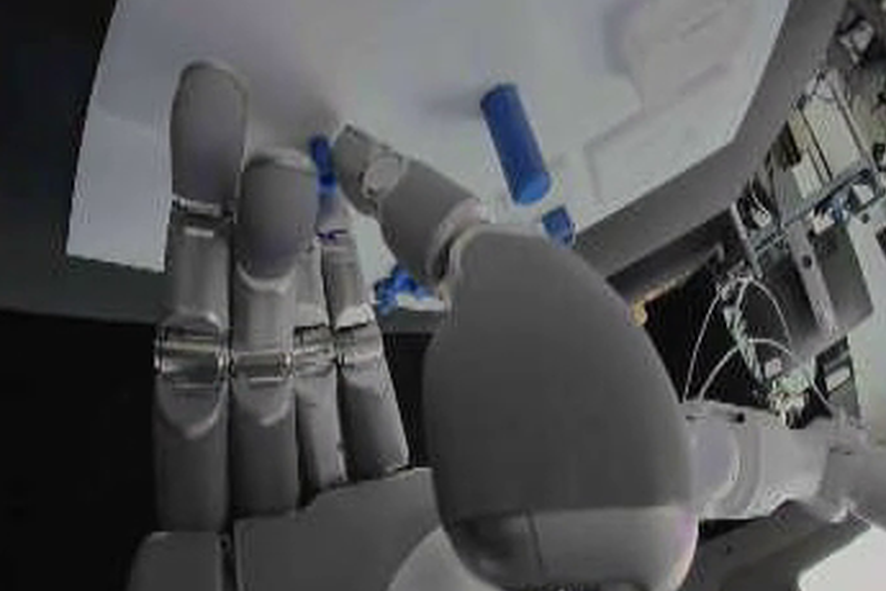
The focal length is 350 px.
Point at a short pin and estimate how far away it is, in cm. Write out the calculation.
Location: (520, 145)
Edge pixels: (494, 85), (536, 202)
Size in pixels = √((536 - 494)² + (202 - 85)²) = 124 px
Real size ≈ 4.3 cm
Depth = focal length × real size / size in pixels = 350 × 4.3 / 124 = 12.1 cm
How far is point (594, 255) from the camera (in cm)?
47.4
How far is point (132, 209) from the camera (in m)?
0.137
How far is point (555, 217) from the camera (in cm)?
25.7
